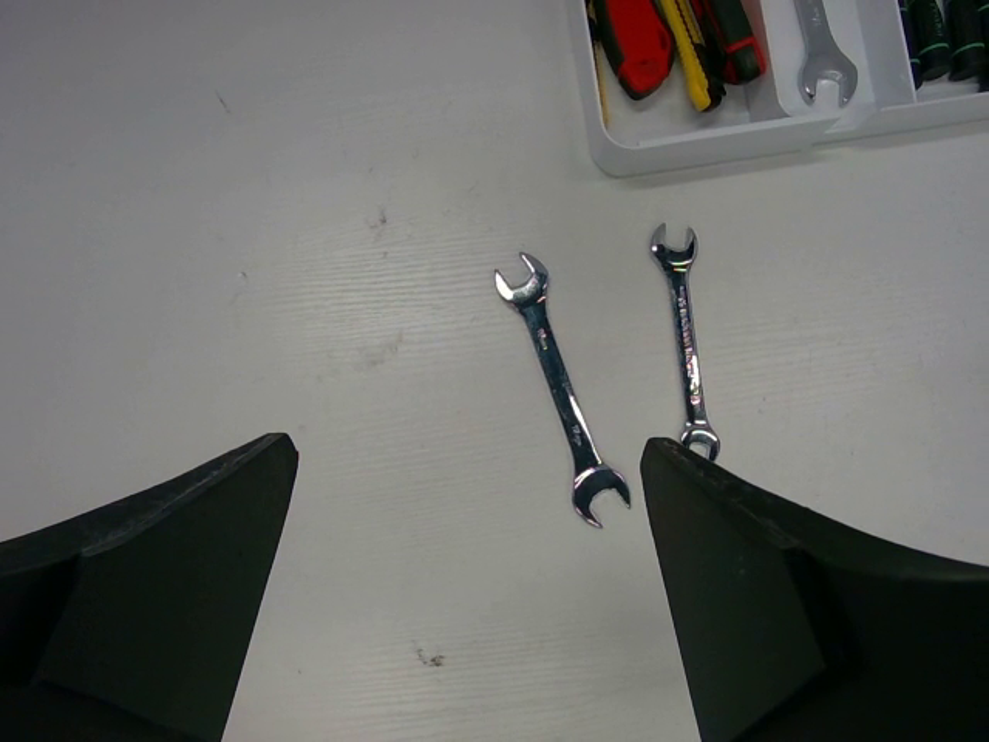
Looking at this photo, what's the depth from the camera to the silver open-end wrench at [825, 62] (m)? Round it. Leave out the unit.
0.37

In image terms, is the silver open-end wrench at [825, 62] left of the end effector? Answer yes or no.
no

